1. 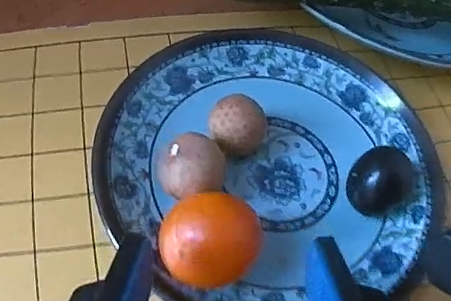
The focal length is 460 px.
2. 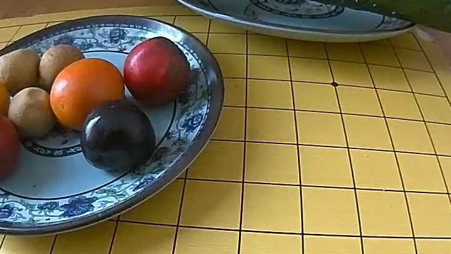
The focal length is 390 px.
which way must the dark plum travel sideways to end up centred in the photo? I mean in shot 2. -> right
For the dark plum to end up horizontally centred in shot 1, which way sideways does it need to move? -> left
